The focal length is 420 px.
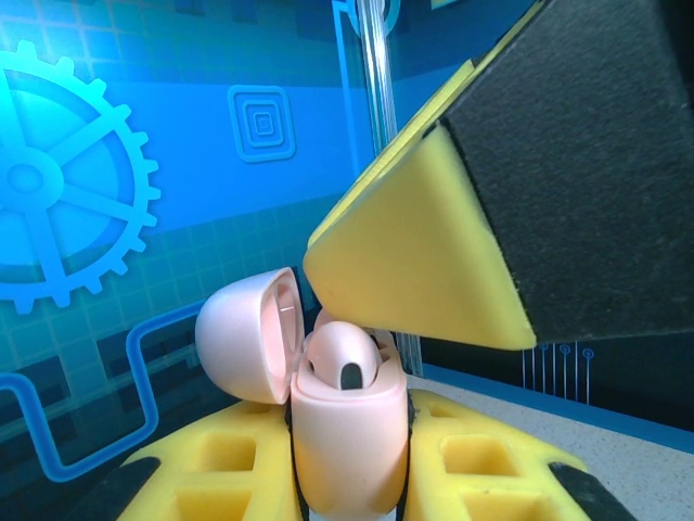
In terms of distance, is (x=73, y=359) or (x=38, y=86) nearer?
(x=38, y=86)

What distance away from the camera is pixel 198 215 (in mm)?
600

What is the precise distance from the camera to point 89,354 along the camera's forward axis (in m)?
0.506

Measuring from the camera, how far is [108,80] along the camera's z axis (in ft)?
1.666

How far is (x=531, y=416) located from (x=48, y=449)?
0.697 metres

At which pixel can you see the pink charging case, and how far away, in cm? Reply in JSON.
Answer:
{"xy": [347, 434], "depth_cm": 6.3}

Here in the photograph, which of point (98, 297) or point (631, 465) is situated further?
point (631, 465)

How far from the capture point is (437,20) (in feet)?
2.410

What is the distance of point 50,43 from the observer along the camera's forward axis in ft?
1.523

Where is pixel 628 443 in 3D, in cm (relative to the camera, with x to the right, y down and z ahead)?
(41.6, 27.1, 61.6)

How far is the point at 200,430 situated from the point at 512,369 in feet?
2.766

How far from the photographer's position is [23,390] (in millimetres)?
460

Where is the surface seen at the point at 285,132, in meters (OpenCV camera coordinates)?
(-0.102, -0.211, 0.703)

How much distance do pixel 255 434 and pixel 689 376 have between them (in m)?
0.772

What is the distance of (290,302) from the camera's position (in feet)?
0.298

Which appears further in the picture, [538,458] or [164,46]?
[164,46]

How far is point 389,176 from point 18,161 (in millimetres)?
538

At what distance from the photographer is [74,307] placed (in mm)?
493
